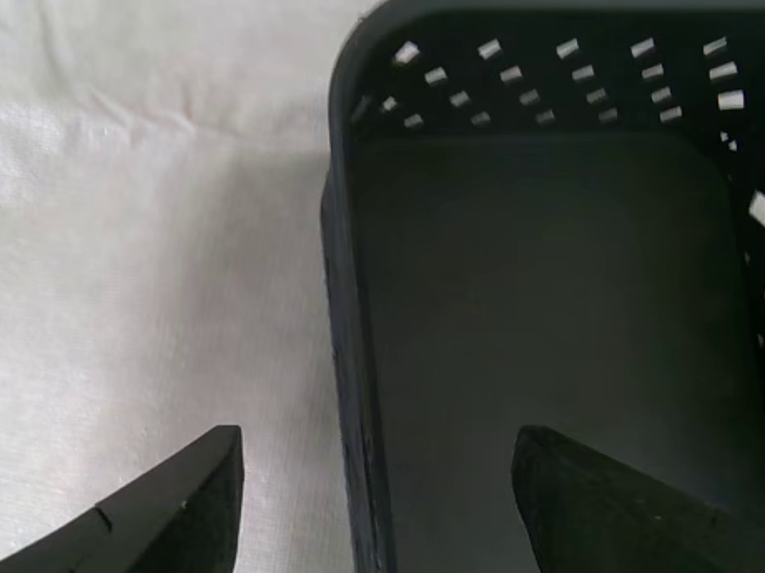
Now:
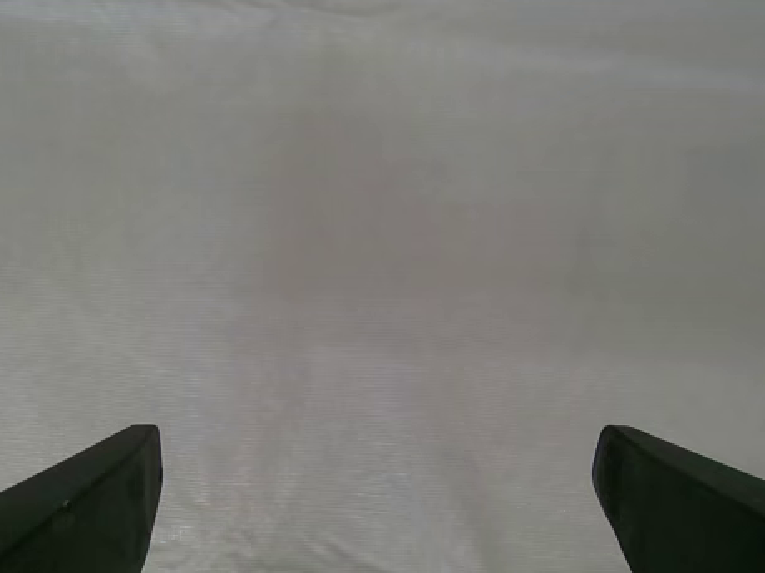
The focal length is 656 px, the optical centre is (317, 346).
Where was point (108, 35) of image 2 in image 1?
out of view
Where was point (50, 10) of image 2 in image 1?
out of view
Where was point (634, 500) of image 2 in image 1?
on the gripper
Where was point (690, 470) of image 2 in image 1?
on the gripper
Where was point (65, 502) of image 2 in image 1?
on the gripper
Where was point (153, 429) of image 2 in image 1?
on the gripper
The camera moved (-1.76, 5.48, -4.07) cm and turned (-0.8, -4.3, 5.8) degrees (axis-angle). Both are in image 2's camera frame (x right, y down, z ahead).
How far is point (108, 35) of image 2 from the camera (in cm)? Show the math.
Same point in image 1: out of view, so can't triangulate
Estimated depth: about 21.5 cm
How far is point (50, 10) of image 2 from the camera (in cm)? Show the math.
Same point in image 1: out of view, so can't triangulate
Estimated depth: about 21.5 cm
